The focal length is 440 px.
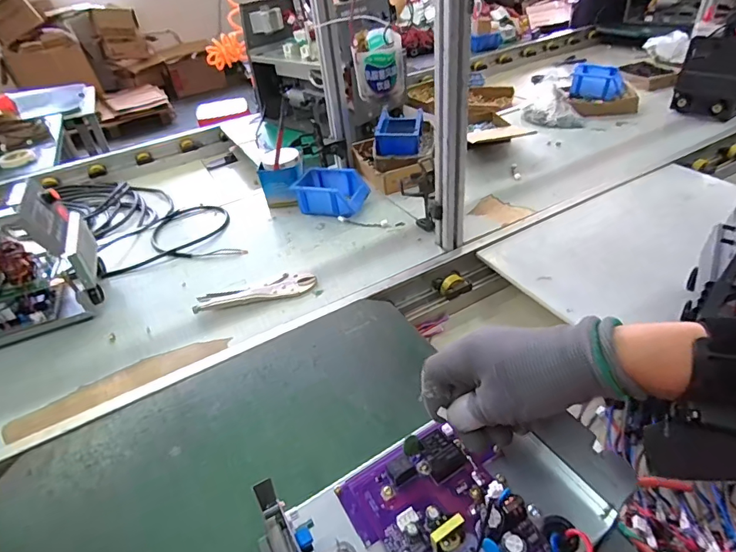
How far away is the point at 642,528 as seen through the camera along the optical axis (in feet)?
1.604

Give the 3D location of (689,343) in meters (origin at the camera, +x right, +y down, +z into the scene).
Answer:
(0.186, 0.039, 0.253)

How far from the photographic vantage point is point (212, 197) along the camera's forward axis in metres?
1.376

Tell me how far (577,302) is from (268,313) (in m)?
0.511

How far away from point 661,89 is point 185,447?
167.9 cm

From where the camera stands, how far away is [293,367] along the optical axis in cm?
65.6

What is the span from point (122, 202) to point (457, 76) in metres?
1.112

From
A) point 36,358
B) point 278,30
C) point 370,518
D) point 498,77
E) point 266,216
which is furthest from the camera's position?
point 498,77

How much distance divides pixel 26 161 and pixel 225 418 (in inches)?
56.14

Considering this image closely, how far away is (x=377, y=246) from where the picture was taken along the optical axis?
891mm

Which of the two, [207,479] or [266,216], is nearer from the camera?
[207,479]

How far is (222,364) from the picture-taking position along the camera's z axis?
67.5 cm

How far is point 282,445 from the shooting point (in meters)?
0.562

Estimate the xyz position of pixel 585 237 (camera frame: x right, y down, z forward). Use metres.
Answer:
(0.418, -0.074, 0.844)

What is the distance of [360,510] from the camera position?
0.347 metres

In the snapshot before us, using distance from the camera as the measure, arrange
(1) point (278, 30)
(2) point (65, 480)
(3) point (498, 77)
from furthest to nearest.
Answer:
(3) point (498, 77) > (1) point (278, 30) > (2) point (65, 480)

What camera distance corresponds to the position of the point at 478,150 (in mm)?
1176

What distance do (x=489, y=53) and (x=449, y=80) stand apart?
5.239 feet

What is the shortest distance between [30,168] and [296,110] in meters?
0.920

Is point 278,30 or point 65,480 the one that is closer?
point 65,480

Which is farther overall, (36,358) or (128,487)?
(36,358)

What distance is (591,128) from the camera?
124.7 cm

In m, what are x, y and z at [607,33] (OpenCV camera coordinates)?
(1.207, -1.226, 2.213)
